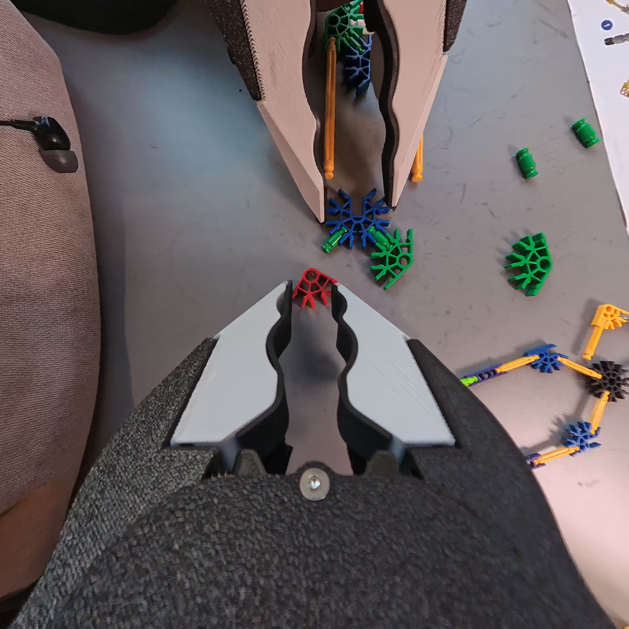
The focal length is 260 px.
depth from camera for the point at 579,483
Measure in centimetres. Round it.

15 cm

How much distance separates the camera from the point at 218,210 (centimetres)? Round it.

16 cm

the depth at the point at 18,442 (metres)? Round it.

0.11 m

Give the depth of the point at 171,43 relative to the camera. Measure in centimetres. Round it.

17 cm

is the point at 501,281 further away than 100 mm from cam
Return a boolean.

true

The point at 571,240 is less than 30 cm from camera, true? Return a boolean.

true

